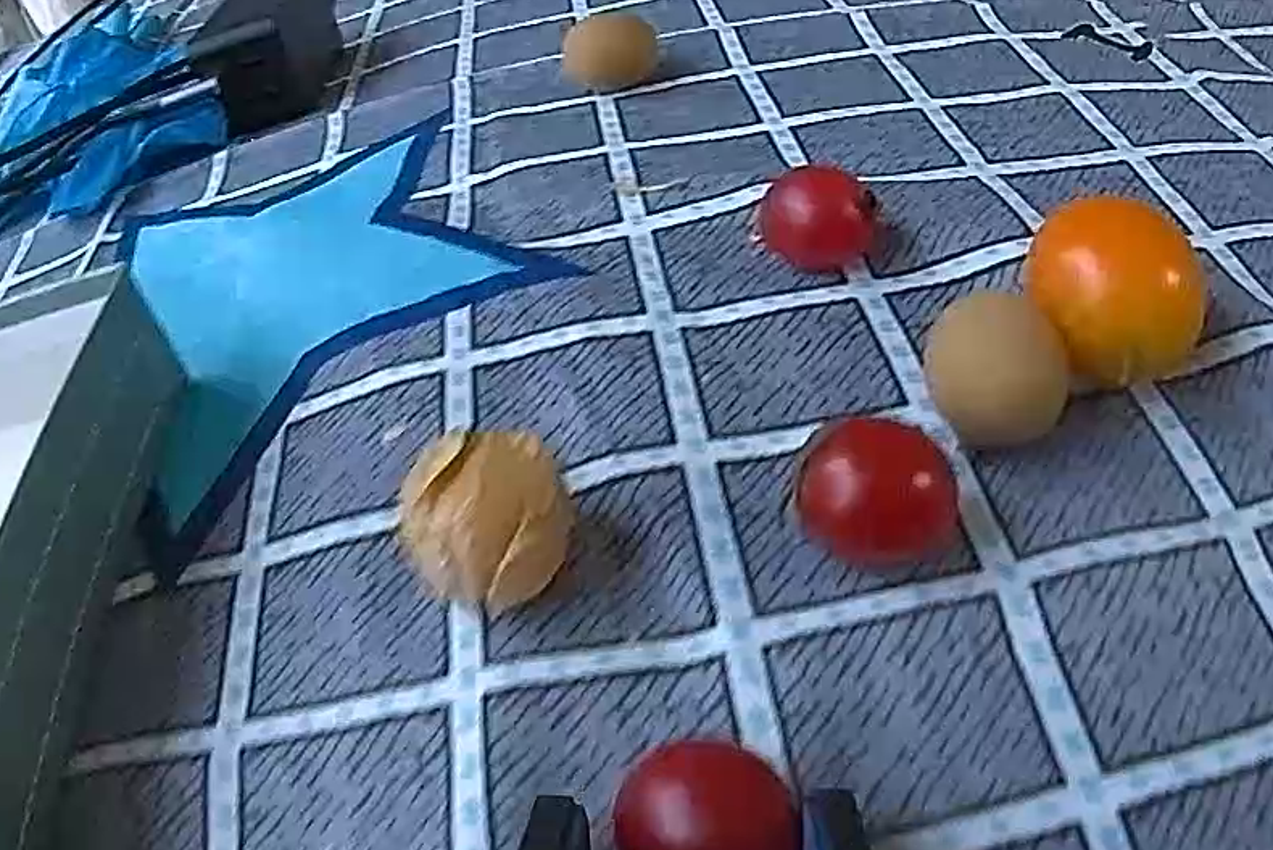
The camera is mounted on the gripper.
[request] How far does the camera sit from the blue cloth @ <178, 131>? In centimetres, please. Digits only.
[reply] 28.0
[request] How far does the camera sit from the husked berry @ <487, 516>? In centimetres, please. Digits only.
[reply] 14.4
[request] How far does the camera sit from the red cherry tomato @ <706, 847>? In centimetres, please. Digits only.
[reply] 11.3
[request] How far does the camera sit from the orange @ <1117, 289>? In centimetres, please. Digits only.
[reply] 15.3
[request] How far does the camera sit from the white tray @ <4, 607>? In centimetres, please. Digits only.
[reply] 13.7
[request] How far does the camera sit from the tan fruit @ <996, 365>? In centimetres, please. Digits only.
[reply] 15.3
